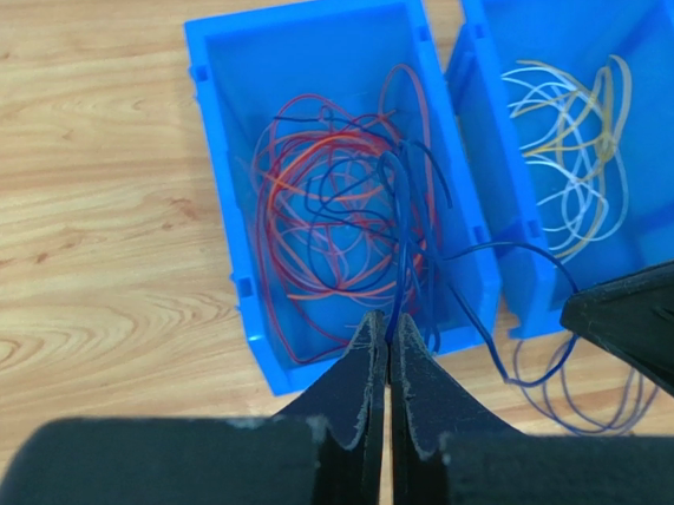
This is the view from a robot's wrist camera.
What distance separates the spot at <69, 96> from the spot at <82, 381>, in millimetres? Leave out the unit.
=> 230
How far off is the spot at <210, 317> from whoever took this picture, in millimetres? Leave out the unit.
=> 405
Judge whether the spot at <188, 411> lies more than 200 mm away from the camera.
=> Yes.
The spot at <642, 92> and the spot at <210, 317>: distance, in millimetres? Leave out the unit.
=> 373
